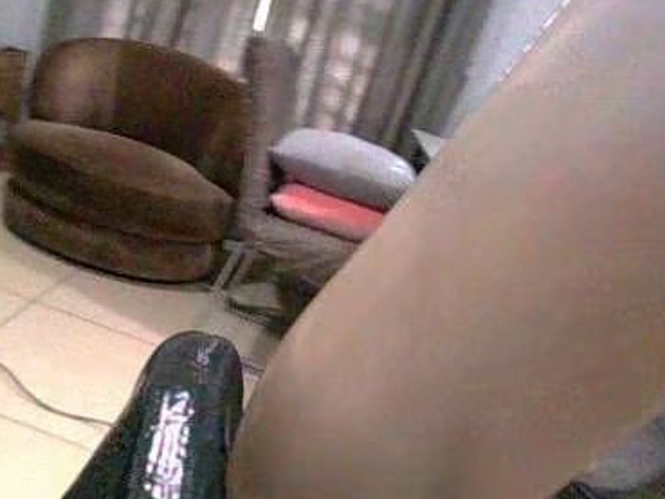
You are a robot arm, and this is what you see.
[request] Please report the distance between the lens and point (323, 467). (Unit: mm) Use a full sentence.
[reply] Point (323, 467) has a depth from the camera of 57 mm.
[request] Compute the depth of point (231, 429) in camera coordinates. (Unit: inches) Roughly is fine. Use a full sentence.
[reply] Point (231, 429) is at a depth of 3 in.
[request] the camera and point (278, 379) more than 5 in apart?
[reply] no
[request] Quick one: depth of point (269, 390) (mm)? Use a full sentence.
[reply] The camera sees point (269, 390) at a depth of 64 mm.
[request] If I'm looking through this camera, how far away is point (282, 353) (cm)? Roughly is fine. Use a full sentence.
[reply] The z-distance from the camera to point (282, 353) is 7 cm.
